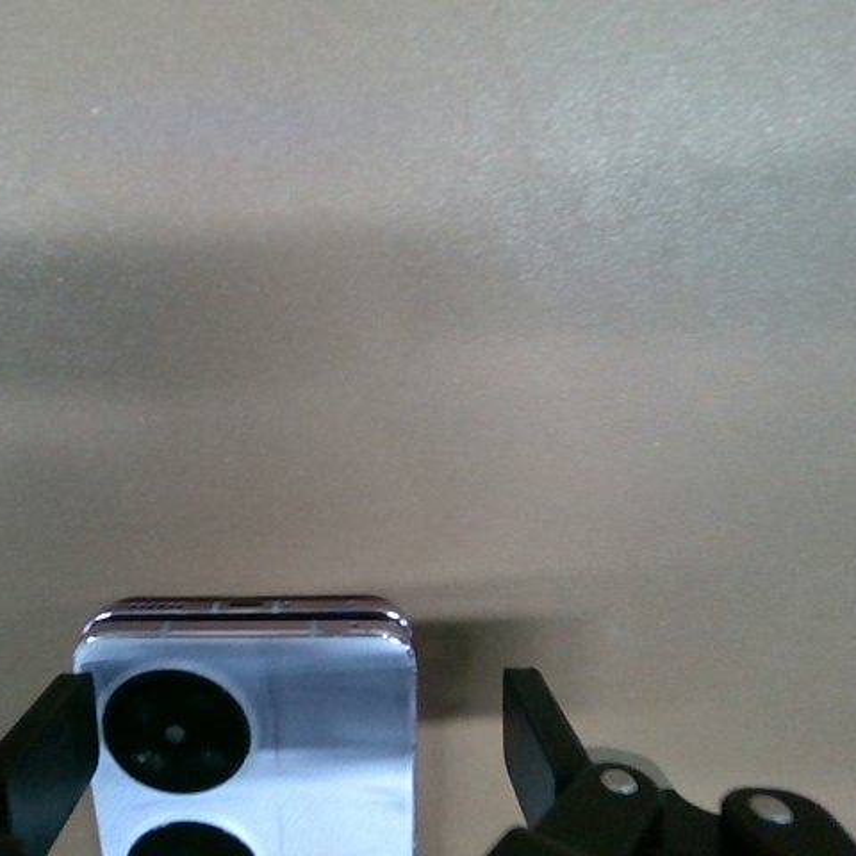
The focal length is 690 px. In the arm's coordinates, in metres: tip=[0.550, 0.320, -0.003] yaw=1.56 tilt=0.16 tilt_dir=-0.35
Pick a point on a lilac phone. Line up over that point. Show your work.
Lilac phone: at (307, 687)
Spot straight below the gripper: (301, 682)
Gap right in the picture ≈ 0.004 m
Gap up in the picture ≈ 0.011 m
Picture right, in the arm's axes = (cos(yaw), sin(yaw)) = (cos(1.56), sin(1.56)) = (0.011, 1.000)
Picture up, in the arm's axes = (-sin(yaw), cos(yaw)) = (-1.000, 0.011)
Move = gap right · picture right + gap up · picture up = 0.004 · (0.011, 1.000) + 0.011 · (-1.000, 0.011) = (-0.011, 0.004) m
Target = tip + move = (0.550, 0.320) + (-0.011, 0.004) = (0.539, 0.324) m
Length of the move = √((-0.011)² + 0.004²) = 0.012 m
Lined up before the move (within 0.02 m)? 0.012 < 0.02, so yes
